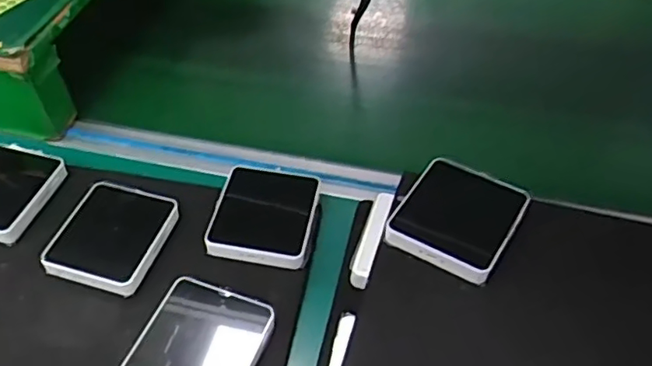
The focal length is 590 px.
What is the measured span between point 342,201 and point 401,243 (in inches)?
3.95

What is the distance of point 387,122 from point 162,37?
33.3 centimetres

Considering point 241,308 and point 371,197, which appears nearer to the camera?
point 241,308

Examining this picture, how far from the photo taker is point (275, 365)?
1.430ft

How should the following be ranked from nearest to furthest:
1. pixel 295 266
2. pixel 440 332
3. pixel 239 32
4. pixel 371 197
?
pixel 440 332 → pixel 295 266 → pixel 371 197 → pixel 239 32

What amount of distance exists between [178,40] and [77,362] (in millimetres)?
510

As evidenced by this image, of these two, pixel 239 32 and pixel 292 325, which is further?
pixel 239 32

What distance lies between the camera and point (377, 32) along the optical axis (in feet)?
2.488

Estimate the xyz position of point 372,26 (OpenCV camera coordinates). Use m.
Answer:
(0.057, -0.196, 0.769)

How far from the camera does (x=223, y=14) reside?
0.817 m

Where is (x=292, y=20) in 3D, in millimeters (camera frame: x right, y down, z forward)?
(-46, -214, 798)

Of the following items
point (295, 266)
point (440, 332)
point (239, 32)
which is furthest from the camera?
point (239, 32)

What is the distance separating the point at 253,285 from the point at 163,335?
0.085 meters

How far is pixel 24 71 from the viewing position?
53.2cm

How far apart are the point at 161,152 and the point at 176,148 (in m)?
0.017

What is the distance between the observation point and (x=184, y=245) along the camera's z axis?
499 millimetres

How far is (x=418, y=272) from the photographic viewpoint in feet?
1.528

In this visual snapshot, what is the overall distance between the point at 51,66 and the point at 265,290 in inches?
12.23

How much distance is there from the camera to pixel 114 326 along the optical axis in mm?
441

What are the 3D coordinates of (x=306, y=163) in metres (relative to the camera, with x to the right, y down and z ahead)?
(-0.019, -0.019, 0.593)

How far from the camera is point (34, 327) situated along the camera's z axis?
0.440 metres

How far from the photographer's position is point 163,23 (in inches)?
31.80

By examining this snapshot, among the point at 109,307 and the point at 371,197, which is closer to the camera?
the point at 109,307
